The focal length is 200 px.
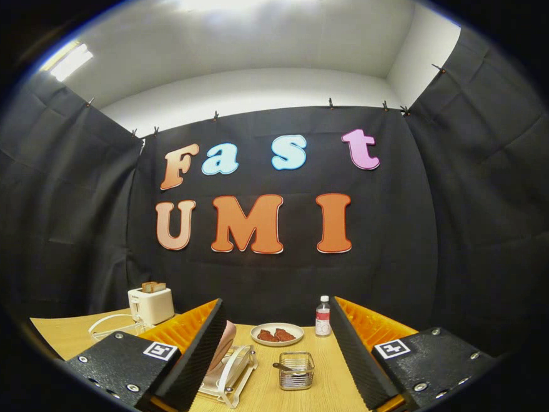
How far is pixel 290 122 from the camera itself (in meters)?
1.133

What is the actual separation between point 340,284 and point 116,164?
1.562 meters

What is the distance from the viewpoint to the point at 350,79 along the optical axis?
1528 mm

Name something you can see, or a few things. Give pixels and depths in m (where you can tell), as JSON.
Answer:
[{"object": "dish", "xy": [276, 333], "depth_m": 0.596}, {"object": "bottle", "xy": [322, 316], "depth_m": 0.584}, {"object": "plate", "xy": [224, 349]}, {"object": "basket", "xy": [296, 371]}, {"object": "rack", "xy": [232, 377]}, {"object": "pale cord", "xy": [98, 321]}]

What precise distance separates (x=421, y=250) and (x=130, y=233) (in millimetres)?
1603

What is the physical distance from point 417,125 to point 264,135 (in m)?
0.949

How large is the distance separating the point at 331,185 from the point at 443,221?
589mm

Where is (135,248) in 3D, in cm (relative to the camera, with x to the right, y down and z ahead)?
(-84.9, 28.2, 101.0)

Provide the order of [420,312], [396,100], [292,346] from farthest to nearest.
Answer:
[396,100], [420,312], [292,346]

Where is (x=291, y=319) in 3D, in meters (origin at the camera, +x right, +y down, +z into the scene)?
(0.073, 0.563, 0.758)

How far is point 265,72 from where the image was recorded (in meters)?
1.641

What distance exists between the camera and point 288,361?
330 mm

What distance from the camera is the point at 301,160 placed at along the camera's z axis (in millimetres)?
1019

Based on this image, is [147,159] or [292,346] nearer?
[292,346]

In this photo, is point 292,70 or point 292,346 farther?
point 292,70

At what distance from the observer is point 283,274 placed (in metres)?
0.836

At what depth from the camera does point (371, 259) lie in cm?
79.6

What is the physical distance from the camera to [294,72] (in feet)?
5.250
